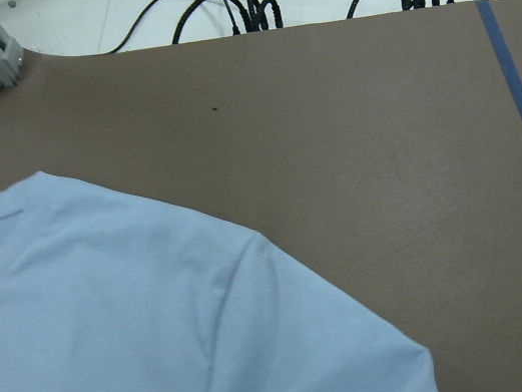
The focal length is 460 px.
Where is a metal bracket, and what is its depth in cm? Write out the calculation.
Location: (12, 53)
Endpoints: (11, 37), (11, 85)
Apparent size = 85 - 37 = 48 px
Physical size ~ 3.7 cm
Distance = focal length * physical size / apparent size = 460 * 3.7 / 48 = 35.5 cm
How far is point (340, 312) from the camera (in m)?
0.26
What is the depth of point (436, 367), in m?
0.24
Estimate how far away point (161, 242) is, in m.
0.29
